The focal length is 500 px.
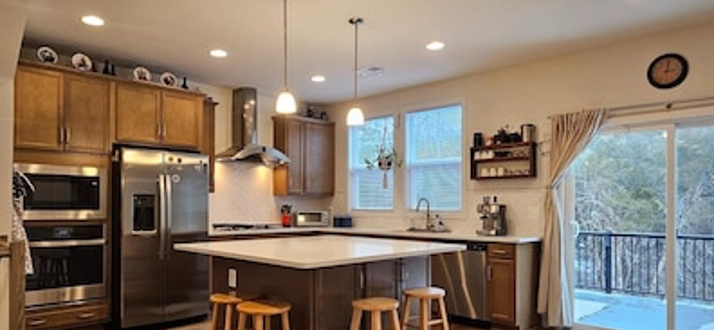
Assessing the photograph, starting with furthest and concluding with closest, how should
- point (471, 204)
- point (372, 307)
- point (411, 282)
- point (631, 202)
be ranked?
point (471, 204) > point (631, 202) > point (411, 282) > point (372, 307)

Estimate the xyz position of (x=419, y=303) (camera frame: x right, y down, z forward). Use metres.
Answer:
(0.46, 1.03, 3.64)

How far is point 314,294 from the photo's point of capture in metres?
3.05

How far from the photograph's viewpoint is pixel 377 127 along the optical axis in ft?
21.9

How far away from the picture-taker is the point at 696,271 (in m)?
4.21

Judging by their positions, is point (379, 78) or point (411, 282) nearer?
point (411, 282)

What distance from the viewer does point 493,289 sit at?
4791mm

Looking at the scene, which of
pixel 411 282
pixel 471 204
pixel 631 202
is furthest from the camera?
pixel 471 204

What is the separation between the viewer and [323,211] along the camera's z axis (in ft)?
23.1

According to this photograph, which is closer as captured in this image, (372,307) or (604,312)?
(372,307)

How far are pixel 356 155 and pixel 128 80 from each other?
121 inches

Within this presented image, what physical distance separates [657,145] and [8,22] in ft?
16.7

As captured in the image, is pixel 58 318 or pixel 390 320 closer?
pixel 390 320

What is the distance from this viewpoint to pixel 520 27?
4223mm

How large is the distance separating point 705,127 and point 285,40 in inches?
141

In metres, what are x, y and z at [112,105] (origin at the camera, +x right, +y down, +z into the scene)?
(-2.31, -0.55, 4.74)

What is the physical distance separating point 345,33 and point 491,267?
2576 millimetres

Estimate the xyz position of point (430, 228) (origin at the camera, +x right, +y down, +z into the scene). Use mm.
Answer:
(853, 749, 5849)

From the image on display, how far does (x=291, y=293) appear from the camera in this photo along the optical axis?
3171mm

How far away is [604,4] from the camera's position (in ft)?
12.3

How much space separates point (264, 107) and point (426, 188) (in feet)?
7.72

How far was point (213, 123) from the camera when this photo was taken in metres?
5.82

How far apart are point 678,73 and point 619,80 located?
0.45 metres
